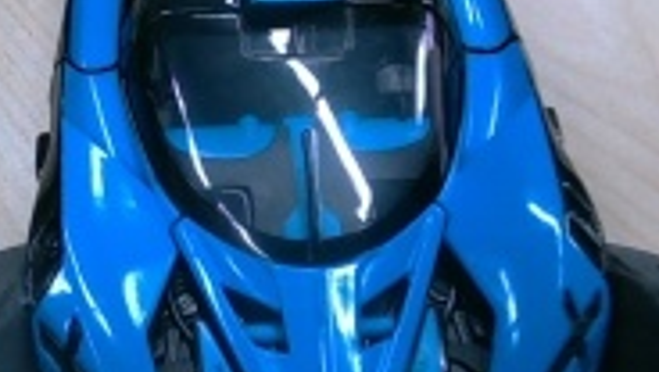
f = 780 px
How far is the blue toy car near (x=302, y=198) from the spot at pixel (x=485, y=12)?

3.6 cm

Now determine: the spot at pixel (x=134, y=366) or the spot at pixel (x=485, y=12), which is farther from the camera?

the spot at pixel (x=485, y=12)

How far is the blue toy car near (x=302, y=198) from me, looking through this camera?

8.1 cm

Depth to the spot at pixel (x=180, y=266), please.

7.7 cm

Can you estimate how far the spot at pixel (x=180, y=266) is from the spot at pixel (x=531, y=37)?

9.2 cm

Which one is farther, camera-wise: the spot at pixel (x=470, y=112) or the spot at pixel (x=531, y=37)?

the spot at pixel (x=531, y=37)

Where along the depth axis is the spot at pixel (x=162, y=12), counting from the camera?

8.8 cm

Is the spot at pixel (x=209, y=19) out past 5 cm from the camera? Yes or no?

yes

